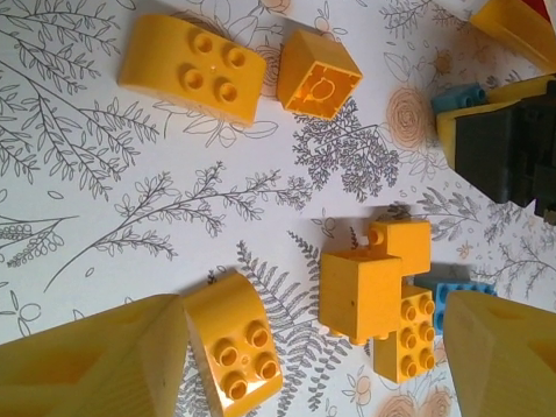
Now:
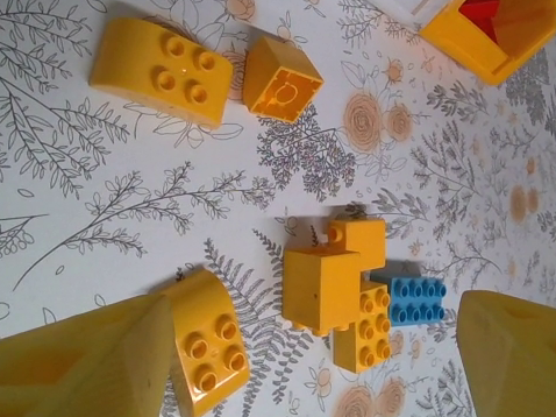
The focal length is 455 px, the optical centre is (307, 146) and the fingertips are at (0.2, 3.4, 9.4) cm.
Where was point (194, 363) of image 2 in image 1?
[224, 370]
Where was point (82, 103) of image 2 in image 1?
[110, 103]
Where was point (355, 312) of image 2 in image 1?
[396, 320]
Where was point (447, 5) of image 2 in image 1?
out of view
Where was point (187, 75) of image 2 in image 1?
[217, 72]
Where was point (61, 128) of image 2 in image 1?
[89, 129]
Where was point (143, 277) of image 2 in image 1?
[174, 280]
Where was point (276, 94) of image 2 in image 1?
[312, 90]
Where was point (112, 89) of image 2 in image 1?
[140, 88]
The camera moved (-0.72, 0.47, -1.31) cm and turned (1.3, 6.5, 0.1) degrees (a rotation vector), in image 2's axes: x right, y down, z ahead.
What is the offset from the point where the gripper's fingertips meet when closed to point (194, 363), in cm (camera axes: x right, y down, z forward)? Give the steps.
Match in image 1: (224, 370)
Lens distortion: small
With the camera's turn undone = (224, 370) rotated by (-1.3, -6.5, -0.1) degrees = (168, 390)
Shift in y = 390 - 363 = 27 px
Pixels from centre = 390 - 146 = 244 px
Depth = (focal length * move down - pixels from centre * move ahead) / shift = (455 * 0.47 - 244 * (-1.31)) / 27 = (213.85 - (-319.64)) / 27 = 533.49 / 27 = 19.8 cm
Right of the camera = (x - centre x) * depth / focal length = (194 - 307) * 19.8 / 455 = -4.9 cm
Down from the camera = (y - centre y) * depth / focal length = (363 - 146) * 19.8 / 455 = 9.4 cm
Offset = (right, down, depth) - fingertips = (-4.9, 9.4, 19.8) - (0.2, 3.4, 9.4) = (-5.1, 6.0, 10.4) cm
Would closing now pinch that exact spot? no
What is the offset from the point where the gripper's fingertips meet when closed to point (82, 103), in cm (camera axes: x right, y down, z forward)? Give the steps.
Match in image 1: (110, 103)
Lens distortion: small
With the camera's turn undone = (110, 103) rotated by (-1.3, -6.5, -0.1) degrees = (46, 112)
Shift in x = 46 - 82 = -36 px
Pixels from centre = 46 - 307 = -261 px
Depth = (focal length * move right - pixels from centre * move ahead) / shift = (455 * (-0.72) - (-261) * (-1.31)) / (-36) = (-327.6 - 341.91) / (-36) = -669.51 / (-36) = 18.6 cm
Right of the camera = (x - centre x) * depth / focal length = (82 - 307) * 18.6 / 455 = -9.2 cm
Down from the camera = (y - centre y) * depth / focal length = (103 - 146) * 18.6 / 455 = -1.8 cm
Offset = (right, down, depth) - fingertips = (-9.2, -1.8, 18.6) - (0.2, 3.4, 9.4) = (-9.4, -5.2, 9.2) cm
Would closing now pinch that exact spot? no
